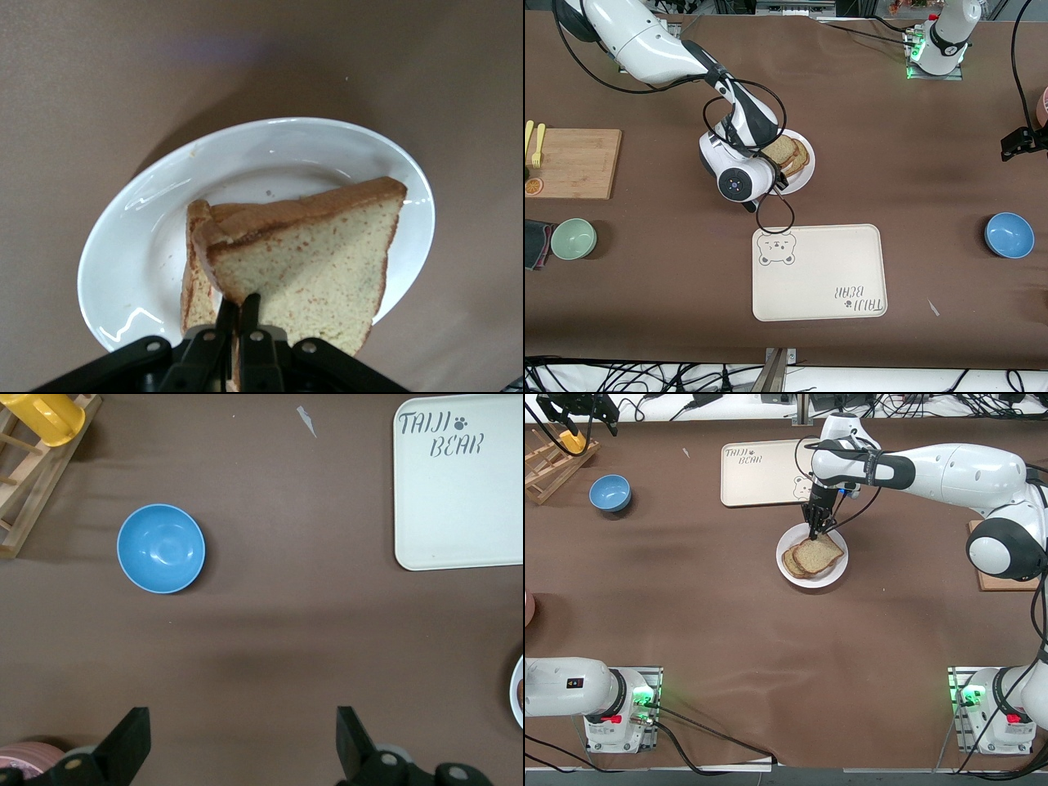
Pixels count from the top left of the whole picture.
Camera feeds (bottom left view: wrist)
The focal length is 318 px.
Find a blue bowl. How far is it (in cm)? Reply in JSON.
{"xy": [160, 548], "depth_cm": 51.4}
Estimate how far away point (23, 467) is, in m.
0.46
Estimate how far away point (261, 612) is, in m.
0.54
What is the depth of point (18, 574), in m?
0.54
